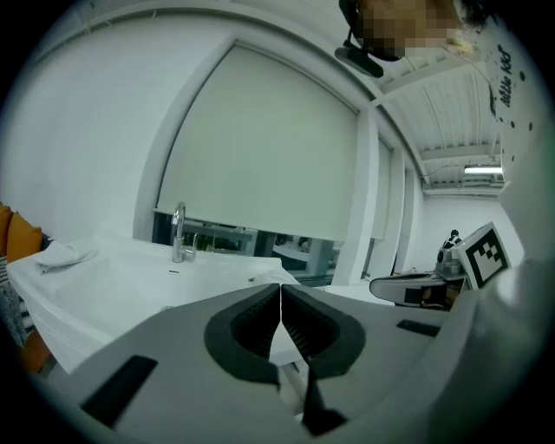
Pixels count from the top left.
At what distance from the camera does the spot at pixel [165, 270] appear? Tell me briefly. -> Somewhere near 15.8 inches.
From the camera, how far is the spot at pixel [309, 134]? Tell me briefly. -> It's 37.7 inches away.
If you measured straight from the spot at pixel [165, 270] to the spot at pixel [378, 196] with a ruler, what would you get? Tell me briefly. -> Around 88.1 inches.
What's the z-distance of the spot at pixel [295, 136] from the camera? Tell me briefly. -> Close to 35.7 inches.
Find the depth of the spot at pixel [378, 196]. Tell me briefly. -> It's roughly 60.9 inches from the lens.
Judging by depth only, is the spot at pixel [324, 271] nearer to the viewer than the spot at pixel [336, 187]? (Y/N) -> N
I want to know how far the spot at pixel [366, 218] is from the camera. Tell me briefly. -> About 44.5 inches from the camera.
